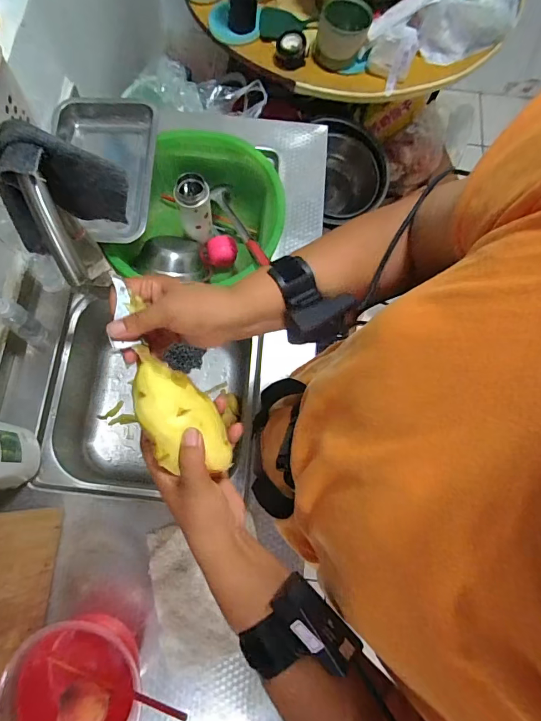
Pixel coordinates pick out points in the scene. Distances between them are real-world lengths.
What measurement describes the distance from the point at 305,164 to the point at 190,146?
23.7 centimetres

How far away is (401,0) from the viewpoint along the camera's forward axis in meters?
0.817

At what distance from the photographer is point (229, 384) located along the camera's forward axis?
0.869m

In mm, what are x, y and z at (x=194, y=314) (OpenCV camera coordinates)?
(-75, -42, 361)

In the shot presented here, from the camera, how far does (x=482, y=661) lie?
20.0 centimetres

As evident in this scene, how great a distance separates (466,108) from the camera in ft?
4.557

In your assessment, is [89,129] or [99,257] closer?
[99,257]

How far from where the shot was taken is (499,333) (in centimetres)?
23.4

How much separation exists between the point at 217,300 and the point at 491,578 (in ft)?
0.928

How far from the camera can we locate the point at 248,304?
38.0 cm

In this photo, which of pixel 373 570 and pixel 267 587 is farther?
pixel 267 587

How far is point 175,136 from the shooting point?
2.545 ft

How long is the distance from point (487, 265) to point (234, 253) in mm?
613

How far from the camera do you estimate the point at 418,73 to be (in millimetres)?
933

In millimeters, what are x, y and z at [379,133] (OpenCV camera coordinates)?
(338, -751, 1374)

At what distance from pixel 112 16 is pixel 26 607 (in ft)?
5.368

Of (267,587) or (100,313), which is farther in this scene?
(100,313)

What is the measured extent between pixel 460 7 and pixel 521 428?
0.965 meters

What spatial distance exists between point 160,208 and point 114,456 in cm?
55.1

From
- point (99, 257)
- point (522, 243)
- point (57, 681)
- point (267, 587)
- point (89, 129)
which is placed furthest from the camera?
point (89, 129)

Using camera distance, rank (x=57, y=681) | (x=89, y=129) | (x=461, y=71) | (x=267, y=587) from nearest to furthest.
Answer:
(x=267, y=587) → (x=57, y=681) → (x=89, y=129) → (x=461, y=71)

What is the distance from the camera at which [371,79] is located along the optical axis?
86.9cm

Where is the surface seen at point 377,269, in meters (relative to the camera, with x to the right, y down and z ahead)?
(0.096, -0.087, 0.398)
